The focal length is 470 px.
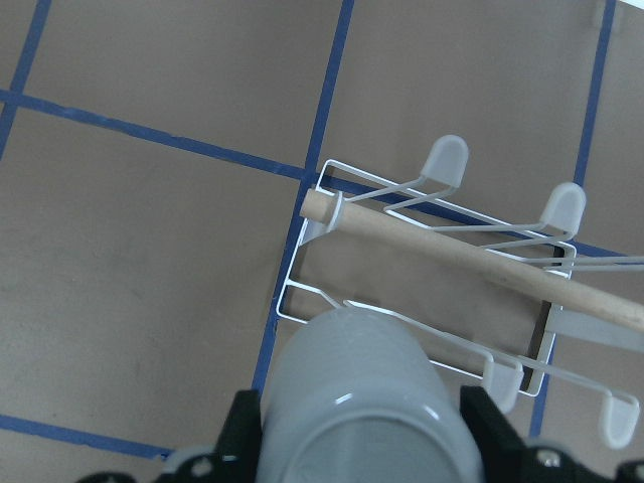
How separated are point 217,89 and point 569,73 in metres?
0.312

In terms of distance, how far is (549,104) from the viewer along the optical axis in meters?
0.418

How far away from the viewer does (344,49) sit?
39.8 cm

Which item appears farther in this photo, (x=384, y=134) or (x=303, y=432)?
(x=384, y=134)

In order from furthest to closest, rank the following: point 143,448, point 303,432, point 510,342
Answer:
point 510,342 > point 143,448 > point 303,432

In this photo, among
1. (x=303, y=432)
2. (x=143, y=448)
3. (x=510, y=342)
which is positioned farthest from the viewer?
(x=510, y=342)

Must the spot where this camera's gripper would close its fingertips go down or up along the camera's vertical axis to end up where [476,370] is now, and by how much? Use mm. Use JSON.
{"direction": "down", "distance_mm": 50}

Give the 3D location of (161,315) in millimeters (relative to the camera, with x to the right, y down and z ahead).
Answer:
(-127, 57, 364)

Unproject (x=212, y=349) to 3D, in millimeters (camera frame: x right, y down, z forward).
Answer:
(-87, 85, 367)

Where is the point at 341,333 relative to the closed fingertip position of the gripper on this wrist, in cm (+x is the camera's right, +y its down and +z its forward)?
(-0.5, -2.4, 1.0)

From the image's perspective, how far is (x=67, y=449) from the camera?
1.146ft

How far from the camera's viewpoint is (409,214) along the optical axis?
1.291 ft

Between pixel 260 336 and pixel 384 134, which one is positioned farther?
pixel 384 134

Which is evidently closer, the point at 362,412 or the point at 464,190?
the point at 362,412

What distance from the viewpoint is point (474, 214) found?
15.76 inches

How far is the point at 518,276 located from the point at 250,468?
5.87 inches

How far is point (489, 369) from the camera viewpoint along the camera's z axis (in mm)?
235

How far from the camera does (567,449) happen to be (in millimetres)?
396

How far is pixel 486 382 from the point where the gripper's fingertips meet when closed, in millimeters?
101

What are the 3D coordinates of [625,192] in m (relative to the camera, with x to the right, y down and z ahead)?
(0.271, -0.044, 0.420)

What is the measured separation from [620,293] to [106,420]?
43.9cm

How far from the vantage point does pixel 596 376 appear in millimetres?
404

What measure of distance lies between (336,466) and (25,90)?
1.240 feet

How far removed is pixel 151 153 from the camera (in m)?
0.372

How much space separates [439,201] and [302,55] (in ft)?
0.552

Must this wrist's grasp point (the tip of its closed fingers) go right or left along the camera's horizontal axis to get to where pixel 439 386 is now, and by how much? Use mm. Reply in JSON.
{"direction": "right", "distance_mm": 25}

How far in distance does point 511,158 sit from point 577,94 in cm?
9.0
